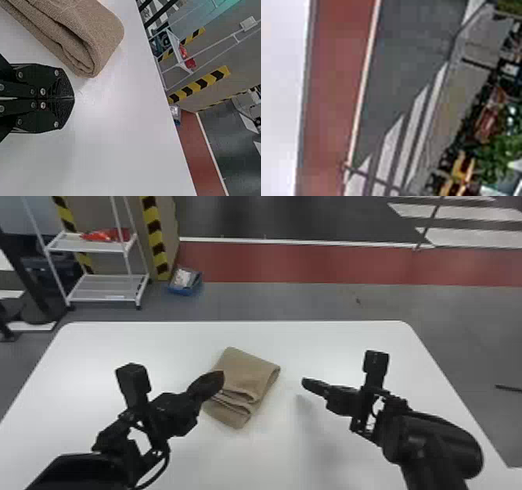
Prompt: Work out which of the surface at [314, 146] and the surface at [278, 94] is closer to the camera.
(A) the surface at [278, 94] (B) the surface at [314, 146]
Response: A

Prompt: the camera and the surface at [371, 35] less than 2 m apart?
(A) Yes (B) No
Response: B

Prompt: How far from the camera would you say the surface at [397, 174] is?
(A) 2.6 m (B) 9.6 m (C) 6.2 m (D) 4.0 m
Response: C

